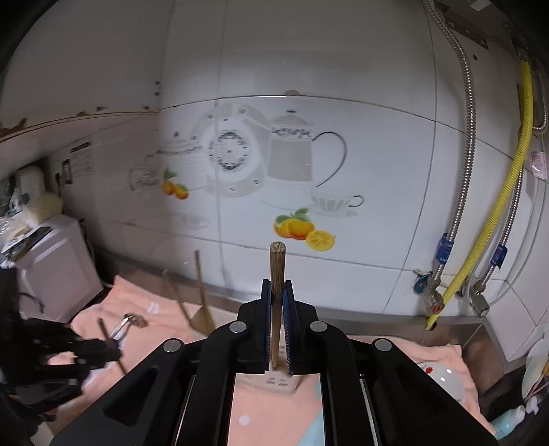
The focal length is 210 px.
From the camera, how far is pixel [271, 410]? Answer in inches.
Approximately 11.1 inches.

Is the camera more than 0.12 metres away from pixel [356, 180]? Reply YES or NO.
YES

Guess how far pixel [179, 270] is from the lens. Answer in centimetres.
44.6 centimetres.

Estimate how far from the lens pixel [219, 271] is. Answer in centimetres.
Maybe 41.4 centimetres.

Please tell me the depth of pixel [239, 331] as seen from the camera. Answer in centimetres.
It's about 7.7 centimetres away.

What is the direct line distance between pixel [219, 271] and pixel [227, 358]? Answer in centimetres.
Roughly 36.6 centimetres in a straight line.

